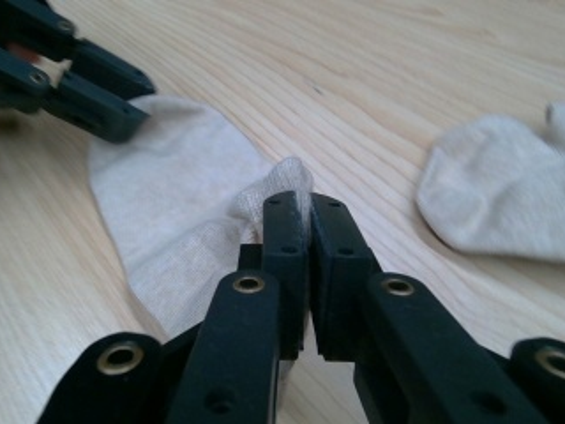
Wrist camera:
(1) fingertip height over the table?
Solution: ~4.6 centimetres
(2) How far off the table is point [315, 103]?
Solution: ~0.0 centimetres
